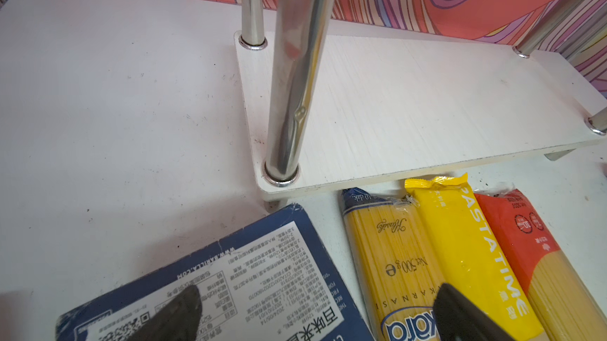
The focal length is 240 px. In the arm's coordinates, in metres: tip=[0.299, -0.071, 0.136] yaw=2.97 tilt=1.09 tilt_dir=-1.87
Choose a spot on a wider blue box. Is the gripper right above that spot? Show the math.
Wider blue box: pixel (282, 327)
Going straight down, the gripper lands at: (293, 313)
Offset right in the image ≈ -0.006 m
Offset up in the image ≈ -0.006 m
Image right, in the arm's axes = (cos(yaw), sin(yaw)) = (cos(2.97), sin(2.97)) = (-0.985, 0.171)
Image up, in the arm's axes = (-sin(yaw), cos(yaw)) = (-0.171, -0.985)
Move = offset right × image right + offset up × image up = -0.006 × (-0.985, 0.171) + (-0.006) × (-0.171, -0.985) = (0.007, 0.005) m
New position = tip + move = (0.299, -0.071) + (0.007, 0.005) = (0.306, -0.066) m
Length of the move = √(0.007² + 0.005²) = 0.009 m
Lined up (within 0.02 m)? 0.009 < 0.02, so yes
